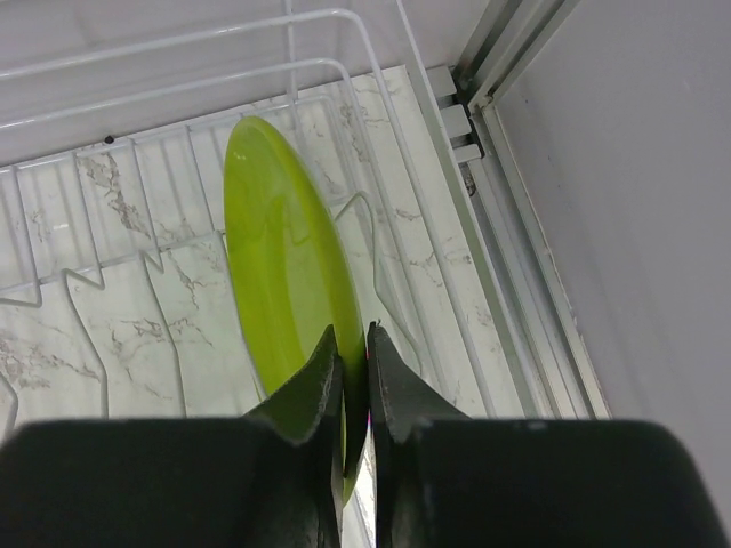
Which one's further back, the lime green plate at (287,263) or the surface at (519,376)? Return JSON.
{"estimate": "surface at (519,376)"}
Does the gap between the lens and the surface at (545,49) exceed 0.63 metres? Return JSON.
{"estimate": false}
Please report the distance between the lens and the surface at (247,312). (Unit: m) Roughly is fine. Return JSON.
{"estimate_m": 0.23}
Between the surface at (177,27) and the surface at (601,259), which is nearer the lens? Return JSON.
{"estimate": "surface at (177,27)"}
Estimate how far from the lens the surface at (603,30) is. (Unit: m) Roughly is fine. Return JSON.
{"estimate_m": 0.22}
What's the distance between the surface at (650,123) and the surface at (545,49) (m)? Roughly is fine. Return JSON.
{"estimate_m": 0.08}
